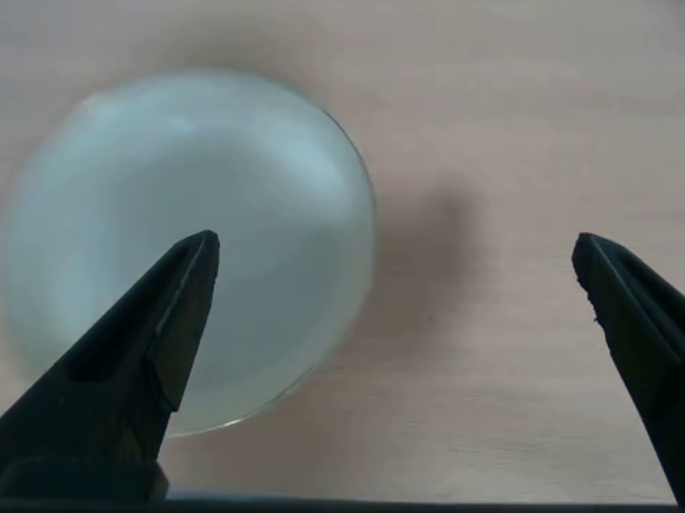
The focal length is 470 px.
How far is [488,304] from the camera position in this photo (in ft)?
0.685

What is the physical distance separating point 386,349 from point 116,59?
21.8 cm

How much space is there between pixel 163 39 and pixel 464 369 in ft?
0.787

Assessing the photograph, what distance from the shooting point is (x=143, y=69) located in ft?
0.858

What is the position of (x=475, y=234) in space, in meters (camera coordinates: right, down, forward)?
(0.063, -0.010, 0.218)

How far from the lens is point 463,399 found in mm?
199

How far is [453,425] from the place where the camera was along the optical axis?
197mm

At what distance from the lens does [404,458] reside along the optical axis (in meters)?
0.196

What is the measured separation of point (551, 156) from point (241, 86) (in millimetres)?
155

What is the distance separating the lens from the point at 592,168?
0.723 feet

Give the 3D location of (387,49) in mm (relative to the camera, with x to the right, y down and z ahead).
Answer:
(25, -112, 249)

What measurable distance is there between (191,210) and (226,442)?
107mm

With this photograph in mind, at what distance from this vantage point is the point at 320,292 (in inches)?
8.18

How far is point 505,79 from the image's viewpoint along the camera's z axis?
9.34 inches

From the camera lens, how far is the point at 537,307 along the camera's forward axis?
8.09 inches

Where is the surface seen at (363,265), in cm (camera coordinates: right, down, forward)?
(0.9, 0.4, 20.3)

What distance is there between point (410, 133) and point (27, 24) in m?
0.229

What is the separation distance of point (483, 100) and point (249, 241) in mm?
137
